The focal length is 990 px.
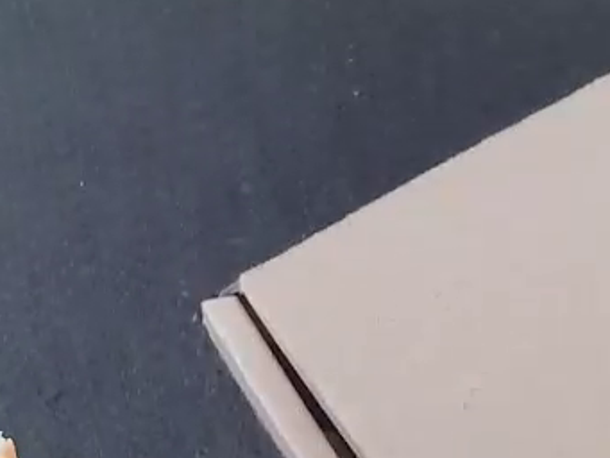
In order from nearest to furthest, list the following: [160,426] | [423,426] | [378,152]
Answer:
[423,426] → [160,426] → [378,152]

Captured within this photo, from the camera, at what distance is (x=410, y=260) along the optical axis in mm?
167

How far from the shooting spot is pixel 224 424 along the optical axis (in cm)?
24.5

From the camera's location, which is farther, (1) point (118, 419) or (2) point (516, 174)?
(1) point (118, 419)

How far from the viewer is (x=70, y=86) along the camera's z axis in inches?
10.62

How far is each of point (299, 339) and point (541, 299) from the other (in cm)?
4.0

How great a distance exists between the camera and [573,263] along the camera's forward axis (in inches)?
6.39

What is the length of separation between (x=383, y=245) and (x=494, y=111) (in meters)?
0.117

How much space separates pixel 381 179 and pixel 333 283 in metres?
0.103

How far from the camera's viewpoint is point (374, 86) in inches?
10.75

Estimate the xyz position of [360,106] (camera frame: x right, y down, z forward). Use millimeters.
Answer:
(15, -34, 271)

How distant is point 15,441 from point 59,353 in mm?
26

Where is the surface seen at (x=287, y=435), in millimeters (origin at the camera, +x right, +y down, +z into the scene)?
(-3, 33, 158)

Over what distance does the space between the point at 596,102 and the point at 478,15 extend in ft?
0.350

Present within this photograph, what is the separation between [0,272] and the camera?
0.833ft

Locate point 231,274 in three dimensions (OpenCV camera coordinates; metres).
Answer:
(-0.019, 0.012, 0.256)

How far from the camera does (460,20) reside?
11.03 inches

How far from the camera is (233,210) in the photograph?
261 millimetres

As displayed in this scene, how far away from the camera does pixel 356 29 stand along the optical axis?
0.912 ft

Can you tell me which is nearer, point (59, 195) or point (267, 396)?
point (267, 396)

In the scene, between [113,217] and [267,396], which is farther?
[113,217]

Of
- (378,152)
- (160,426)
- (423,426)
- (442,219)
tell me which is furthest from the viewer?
(378,152)

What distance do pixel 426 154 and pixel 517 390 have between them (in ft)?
0.410
